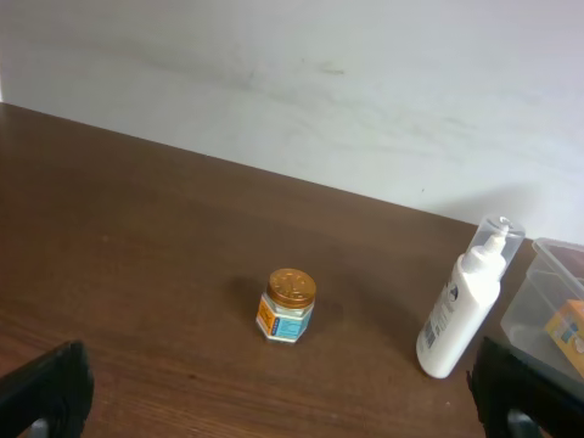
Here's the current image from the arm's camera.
Need the small gold-lidded jar's length. ~5.8cm
Does the small gold-lidded jar measure less than 6cm from side to side? Reply YES or NO. YES
Estimate the distance that separates the small gold-lidded jar located at 286,305 and the white bottle located at 470,293. ~13.3cm
